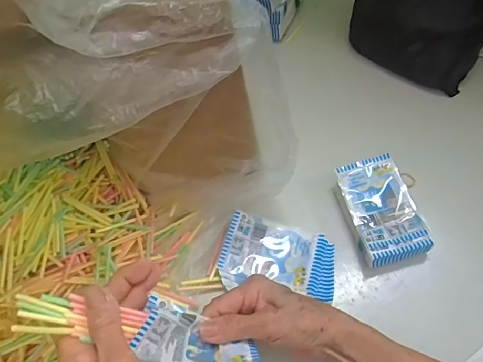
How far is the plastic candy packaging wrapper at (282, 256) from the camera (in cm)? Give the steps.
Endpoints: (220, 249), (334, 263)
True size: about 12.4 cm
Size in the image = sqrt((334 - 220)^2 + (263 - 249)^2) = 115 px
Focal length: about 410 px
Depth = focal length * true size / size in the image = 410 * 12.4 / 115 = 44.2 cm
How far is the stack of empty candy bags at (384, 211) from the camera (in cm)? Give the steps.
Endpoints: (364, 159), (402, 261)
True size: about 12.1 cm
Size in the image = sqrt((402 - 364)^2 + (261 - 159)^2) = 109 px
Depth = focal length * true size / size in the image = 410 * 12.1 / 109 = 45.5 cm
